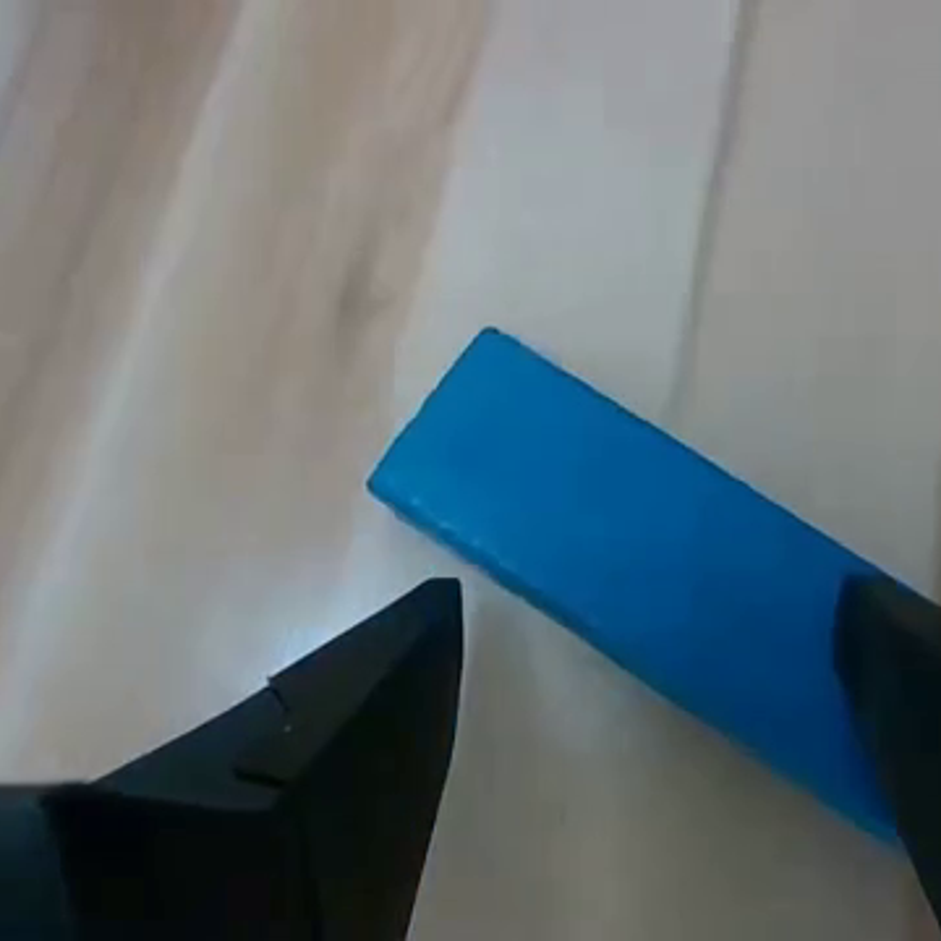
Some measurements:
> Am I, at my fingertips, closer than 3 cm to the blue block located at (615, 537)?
Yes
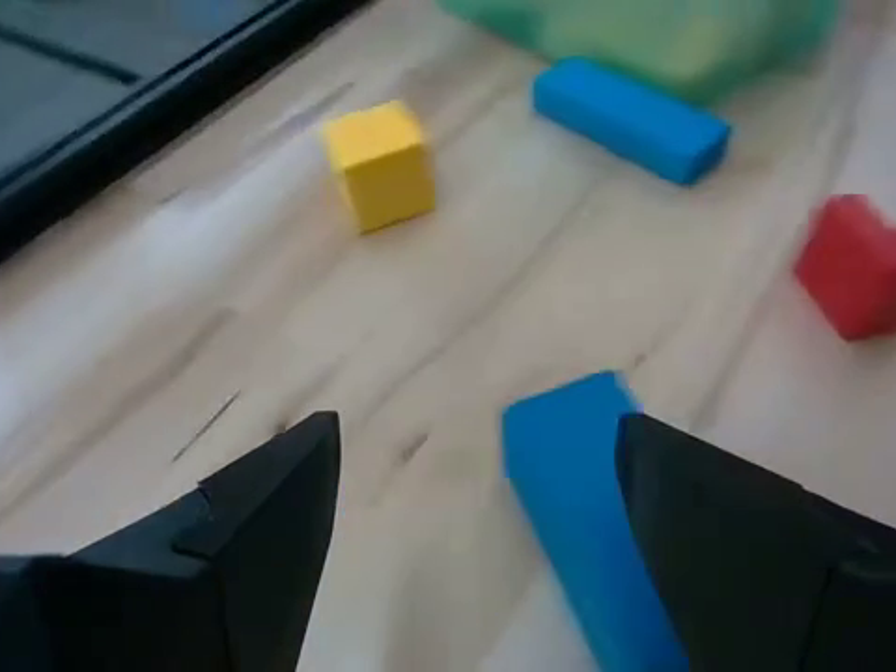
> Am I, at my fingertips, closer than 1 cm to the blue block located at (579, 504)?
No
